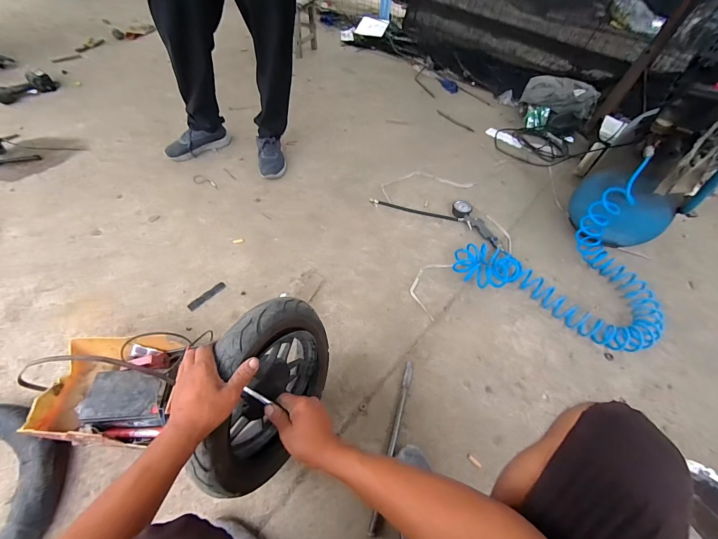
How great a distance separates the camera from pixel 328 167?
1287 mm

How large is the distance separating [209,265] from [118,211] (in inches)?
16.17

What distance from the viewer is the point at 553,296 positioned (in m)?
0.96

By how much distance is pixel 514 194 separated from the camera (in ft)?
3.94

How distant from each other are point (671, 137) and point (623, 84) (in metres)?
0.76

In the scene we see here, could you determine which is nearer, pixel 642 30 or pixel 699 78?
pixel 699 78

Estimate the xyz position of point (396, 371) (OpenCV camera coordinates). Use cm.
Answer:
(9.8, 26.3, 82.0)

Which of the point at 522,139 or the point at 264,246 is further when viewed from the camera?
the point at 522,139

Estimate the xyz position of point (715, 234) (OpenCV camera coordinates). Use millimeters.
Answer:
(1175, -117, 1046)

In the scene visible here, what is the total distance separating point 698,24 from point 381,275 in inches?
61.51

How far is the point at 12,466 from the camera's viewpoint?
0.65 metres

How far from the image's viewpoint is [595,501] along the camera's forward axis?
33.9cm

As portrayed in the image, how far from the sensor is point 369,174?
4.221ft

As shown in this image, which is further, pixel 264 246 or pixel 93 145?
pixel 93 145

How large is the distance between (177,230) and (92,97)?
939 millimetres

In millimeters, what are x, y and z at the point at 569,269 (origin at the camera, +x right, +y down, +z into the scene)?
(680, -1, 1025)

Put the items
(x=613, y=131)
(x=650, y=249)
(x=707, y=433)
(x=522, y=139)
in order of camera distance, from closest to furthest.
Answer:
1. (x=707, y=433)
2. (x=650, y=249)
3. (x=613, y=131)
4. (x=522, y=139)

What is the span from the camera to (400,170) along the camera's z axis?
1309 mm

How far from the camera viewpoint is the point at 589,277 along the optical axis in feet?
3.33

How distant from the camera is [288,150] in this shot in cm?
131.8

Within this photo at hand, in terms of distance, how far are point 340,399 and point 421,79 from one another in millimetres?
1672

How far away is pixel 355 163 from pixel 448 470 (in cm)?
110.1

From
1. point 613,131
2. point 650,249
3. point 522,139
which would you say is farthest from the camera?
point 522,139
